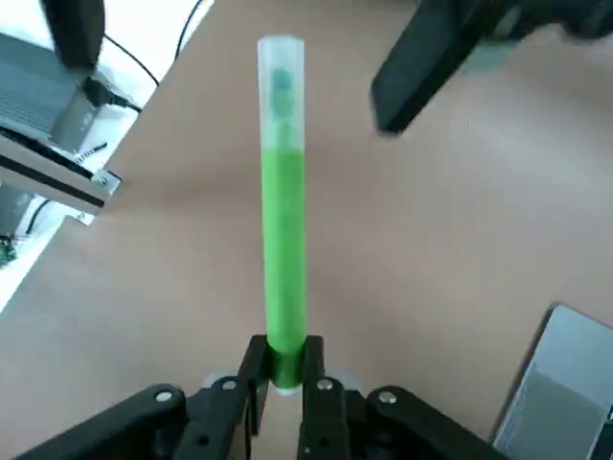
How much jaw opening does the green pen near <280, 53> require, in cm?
1.5 cm.

